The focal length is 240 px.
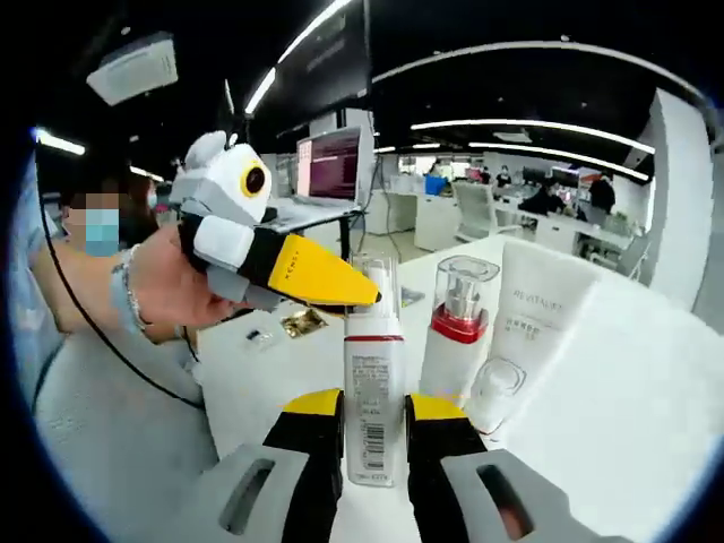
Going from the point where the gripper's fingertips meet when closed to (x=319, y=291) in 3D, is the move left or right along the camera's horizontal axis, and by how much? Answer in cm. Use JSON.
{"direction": "left", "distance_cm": 3.6}

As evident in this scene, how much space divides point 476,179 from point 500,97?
1.894 m

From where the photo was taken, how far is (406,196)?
3.268m

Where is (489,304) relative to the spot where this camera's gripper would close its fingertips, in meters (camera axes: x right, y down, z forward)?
(0.064, -0.040, 0.022)

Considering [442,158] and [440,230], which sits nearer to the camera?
[440,230]

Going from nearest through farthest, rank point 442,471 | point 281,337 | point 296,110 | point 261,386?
point 442,471
point 261,386
point 281,337
point 296,110

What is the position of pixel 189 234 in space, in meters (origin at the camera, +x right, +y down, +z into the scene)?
(-0.105, -0.027, 0.102)

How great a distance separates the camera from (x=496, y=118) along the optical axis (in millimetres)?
3347

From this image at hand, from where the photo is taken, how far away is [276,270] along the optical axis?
97 mm

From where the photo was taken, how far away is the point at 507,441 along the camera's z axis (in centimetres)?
17.5

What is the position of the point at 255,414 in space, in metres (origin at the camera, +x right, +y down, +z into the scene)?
(-0.134, 0.144, 0.208)

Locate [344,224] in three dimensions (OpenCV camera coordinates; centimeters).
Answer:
(-11.7, -20.6, 82.6)

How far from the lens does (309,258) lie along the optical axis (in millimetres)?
101

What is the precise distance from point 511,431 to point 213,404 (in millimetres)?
337

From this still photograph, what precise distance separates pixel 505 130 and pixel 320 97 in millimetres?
4763

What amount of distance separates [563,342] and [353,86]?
0.590 m

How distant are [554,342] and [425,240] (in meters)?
2.872

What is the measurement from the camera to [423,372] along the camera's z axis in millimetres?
189

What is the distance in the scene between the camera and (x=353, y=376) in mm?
102

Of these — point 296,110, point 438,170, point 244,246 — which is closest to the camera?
point 244,246

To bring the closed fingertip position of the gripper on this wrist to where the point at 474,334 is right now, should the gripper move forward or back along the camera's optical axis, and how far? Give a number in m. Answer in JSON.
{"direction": "forward", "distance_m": 0.022}

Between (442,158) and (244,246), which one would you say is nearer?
(244,246)

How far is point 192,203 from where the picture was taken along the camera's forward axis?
0.114 metres

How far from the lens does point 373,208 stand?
10.789ft

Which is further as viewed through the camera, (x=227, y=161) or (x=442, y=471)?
(x=227, y=161)

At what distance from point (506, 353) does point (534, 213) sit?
98.79 inches

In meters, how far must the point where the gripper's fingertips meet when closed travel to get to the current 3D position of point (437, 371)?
0.057
